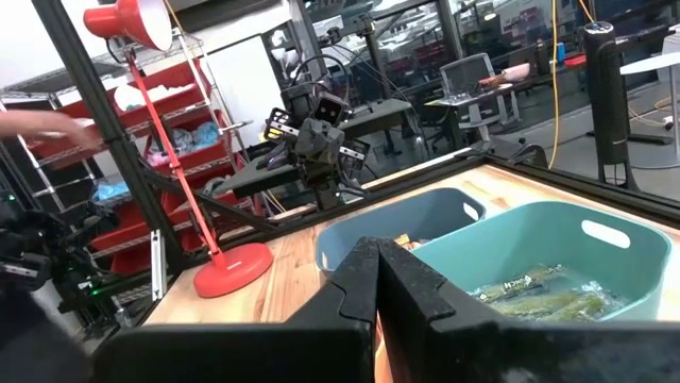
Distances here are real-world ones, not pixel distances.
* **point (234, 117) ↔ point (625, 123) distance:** 2.81m.
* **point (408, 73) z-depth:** 3.68m.
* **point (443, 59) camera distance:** 3.67m.
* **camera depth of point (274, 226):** 0.78m.
